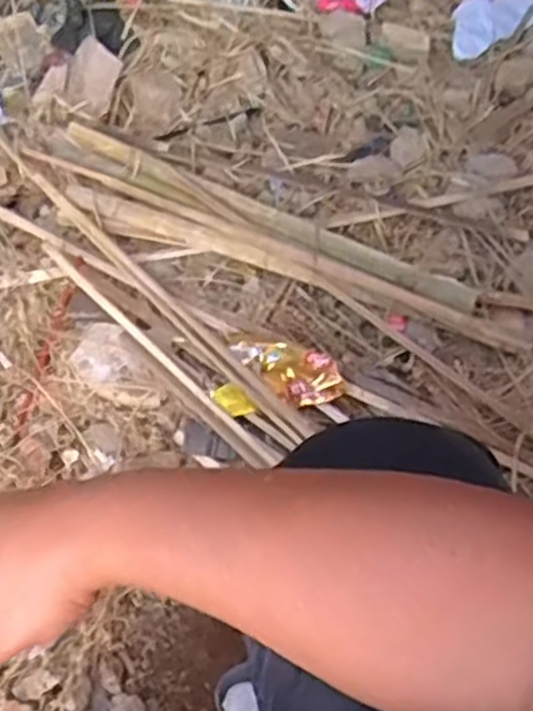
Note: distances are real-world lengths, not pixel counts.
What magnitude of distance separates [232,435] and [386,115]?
52.6 cm

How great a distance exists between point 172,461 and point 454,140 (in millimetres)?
578

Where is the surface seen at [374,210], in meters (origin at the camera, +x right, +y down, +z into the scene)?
(0.132, -0.177, 1.003)

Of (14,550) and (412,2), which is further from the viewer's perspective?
(412,2)

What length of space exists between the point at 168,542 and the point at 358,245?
2.121 feet

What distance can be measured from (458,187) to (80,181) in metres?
0.478

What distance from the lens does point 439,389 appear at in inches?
35.82

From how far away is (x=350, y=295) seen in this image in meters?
0.946

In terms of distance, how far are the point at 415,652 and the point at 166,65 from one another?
101.3cm

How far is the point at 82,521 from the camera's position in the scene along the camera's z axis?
384 mm

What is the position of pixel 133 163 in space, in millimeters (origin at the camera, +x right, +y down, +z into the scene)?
(-168, -243, 1032)

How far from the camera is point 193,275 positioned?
97.8cm

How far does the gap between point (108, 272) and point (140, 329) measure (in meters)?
0.094

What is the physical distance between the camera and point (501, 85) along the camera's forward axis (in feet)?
3.740

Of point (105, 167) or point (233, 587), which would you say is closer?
point (233, 587)

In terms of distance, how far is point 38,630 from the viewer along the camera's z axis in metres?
0.395

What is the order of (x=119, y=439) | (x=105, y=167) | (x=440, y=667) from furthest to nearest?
(x=105, y=167), (x=119, y=439), (x=440, y=667)

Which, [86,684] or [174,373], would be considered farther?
[174,373]

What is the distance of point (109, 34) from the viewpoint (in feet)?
3.884

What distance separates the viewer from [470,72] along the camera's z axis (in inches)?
45.90

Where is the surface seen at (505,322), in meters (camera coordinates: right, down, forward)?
(0.274, -0.038, 0.941)

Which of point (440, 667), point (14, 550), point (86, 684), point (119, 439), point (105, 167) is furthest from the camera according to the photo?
point (105, 167)

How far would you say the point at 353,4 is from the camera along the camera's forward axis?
118.4 cm
